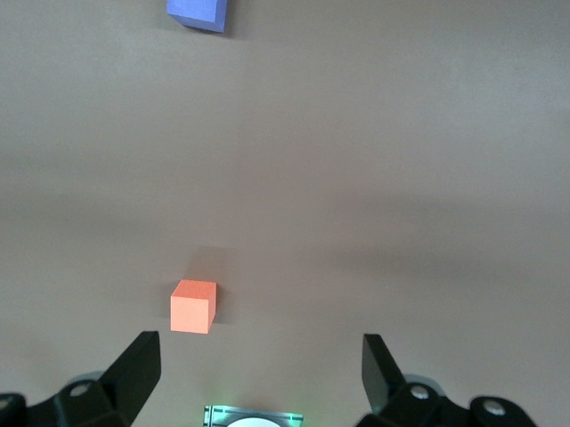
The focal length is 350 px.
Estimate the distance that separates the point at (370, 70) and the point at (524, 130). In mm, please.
Approx. 252mm
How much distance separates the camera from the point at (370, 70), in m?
Approx. 0.492m
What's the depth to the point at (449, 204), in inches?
Approx. 21.7in
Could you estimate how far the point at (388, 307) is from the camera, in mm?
Approx. 605mm
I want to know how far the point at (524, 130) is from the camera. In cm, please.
Approx. 51.6cm
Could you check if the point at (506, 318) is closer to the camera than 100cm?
Yes
